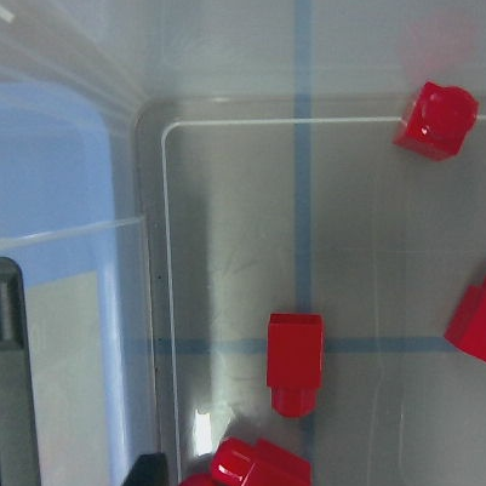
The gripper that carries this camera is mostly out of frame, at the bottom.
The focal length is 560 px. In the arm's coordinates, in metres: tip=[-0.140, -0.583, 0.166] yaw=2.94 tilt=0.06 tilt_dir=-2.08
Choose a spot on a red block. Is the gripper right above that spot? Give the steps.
Red block: pixel (295, 358)
Going straight down, the gripper lands at: (312, 348)
Error right in the picture ≈ -0.009 m
Error up in the picture ≈ -0.005 m
Picture right, in the arm's axes = (cos(yaw), sin(yaw)) = (cos(2.94), sin(2.94)) = (-0.980, 0.200)
Picture up, in the arm's axes = (-sin(yaw), cos(yaw)) = (-0.200, -0.980)
Move = error right × picture right + error up × picture up = -0.009 × (-0.980, 0.200) + (-0.005) × (-0.200, -0.980) = (0.010, 0.003) m
New position = tip + move = (-0.140, -0.583) + (0.010, 0.003) = (-0.130, -0.580) m
Distance to move = √(0.010² + 0.003²) = 0.010 m
Lined up (within 0.02 m)? 0.010 < 0.02, so yes
